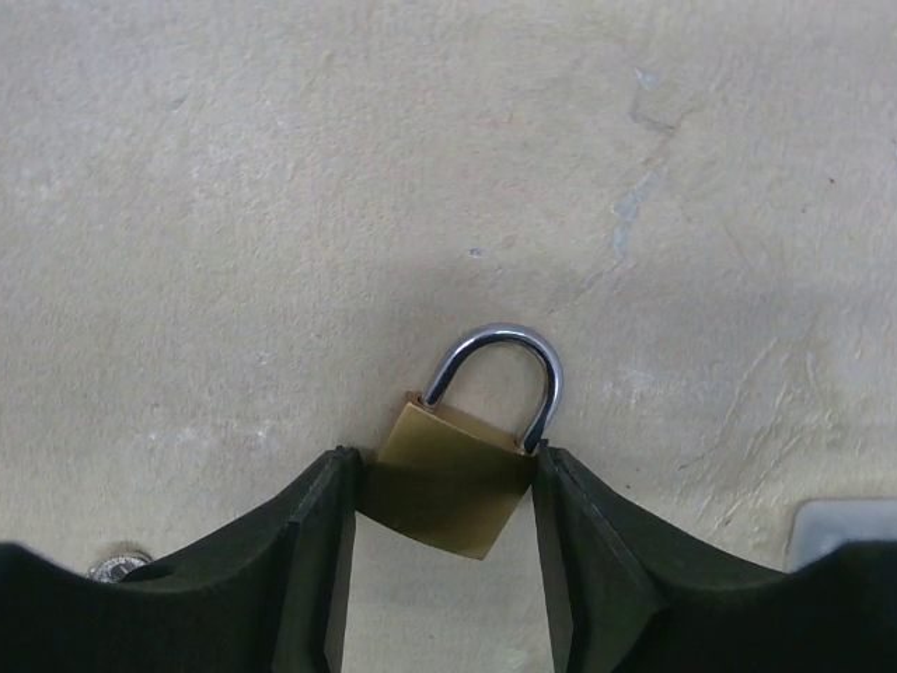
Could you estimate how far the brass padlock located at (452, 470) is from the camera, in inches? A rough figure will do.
6 inches
